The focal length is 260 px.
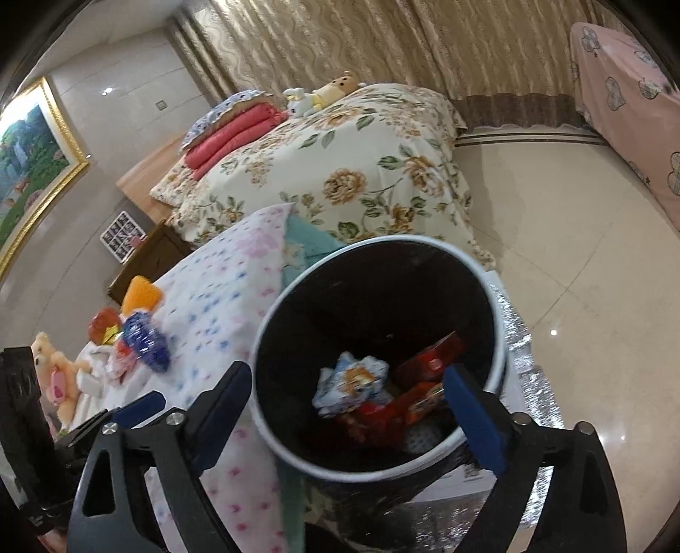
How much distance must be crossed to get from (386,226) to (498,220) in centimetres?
41.1

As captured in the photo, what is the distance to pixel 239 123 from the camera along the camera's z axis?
3.494 feet

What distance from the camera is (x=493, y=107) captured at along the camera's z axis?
1182mm

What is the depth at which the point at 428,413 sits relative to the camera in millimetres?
215

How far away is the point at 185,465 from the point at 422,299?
247 mm

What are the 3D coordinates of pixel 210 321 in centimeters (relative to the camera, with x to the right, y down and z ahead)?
(-14.0, 3.0, 24.4)

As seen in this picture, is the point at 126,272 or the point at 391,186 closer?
the point at 391,186

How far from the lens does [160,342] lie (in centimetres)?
22.5

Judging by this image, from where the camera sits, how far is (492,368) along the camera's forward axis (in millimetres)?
125

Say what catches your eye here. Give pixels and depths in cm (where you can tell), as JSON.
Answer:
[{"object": "bed", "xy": [361, 169], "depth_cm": 71.6}, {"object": "bin", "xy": [382, 464]}]

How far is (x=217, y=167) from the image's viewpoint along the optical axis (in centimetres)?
104.9

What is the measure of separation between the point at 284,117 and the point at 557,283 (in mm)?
1532

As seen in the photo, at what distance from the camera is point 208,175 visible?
3.524 ft

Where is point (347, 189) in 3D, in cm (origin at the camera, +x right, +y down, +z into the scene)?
(0.6, -32.1, 78.0)

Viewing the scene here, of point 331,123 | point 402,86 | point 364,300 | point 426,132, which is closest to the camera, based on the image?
point 364,300

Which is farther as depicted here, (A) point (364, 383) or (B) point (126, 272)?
(B) point (126, 272)

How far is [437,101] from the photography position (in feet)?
3.249

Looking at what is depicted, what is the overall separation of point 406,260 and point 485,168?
3.814 feet
